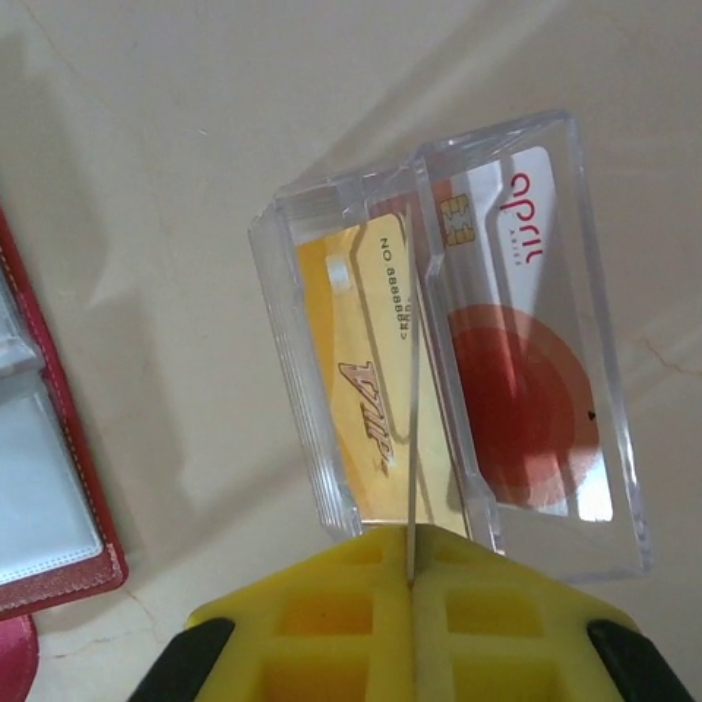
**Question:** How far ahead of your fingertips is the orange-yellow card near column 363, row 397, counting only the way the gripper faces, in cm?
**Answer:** Around 6.6 cm.

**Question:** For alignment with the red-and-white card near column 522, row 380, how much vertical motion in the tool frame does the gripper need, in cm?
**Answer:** 0.4 cm up.

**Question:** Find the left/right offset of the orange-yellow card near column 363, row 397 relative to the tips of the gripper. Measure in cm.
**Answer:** 1.3 cm to the left.

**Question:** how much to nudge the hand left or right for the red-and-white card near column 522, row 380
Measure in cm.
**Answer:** 2.7 cm to the right.

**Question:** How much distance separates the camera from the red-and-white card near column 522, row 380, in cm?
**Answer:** Around 13.8 cm.

